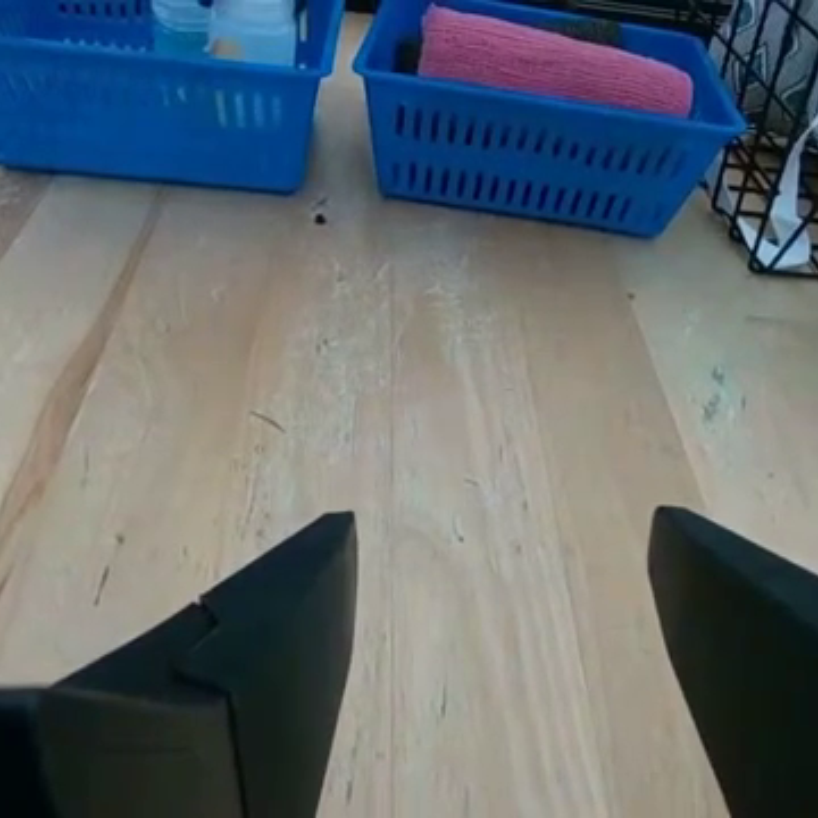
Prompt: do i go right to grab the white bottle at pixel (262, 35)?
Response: no

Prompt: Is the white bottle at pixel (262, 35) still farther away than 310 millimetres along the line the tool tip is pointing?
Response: no

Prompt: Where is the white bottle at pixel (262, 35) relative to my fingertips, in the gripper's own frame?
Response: left: 78 millimetres; up: 93 millimetres; forward: 223 millimetres

